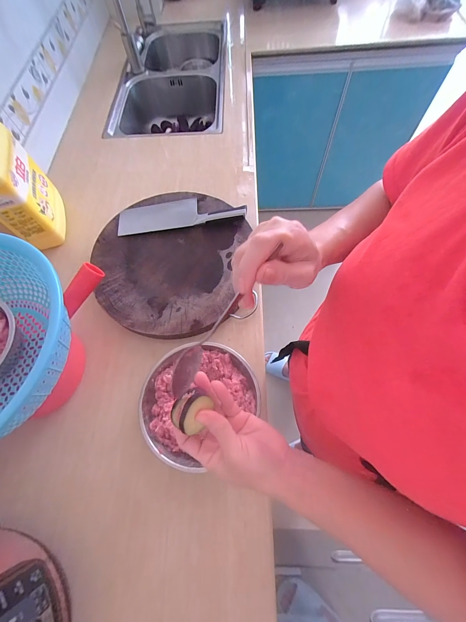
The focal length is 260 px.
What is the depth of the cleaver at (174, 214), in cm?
59.0
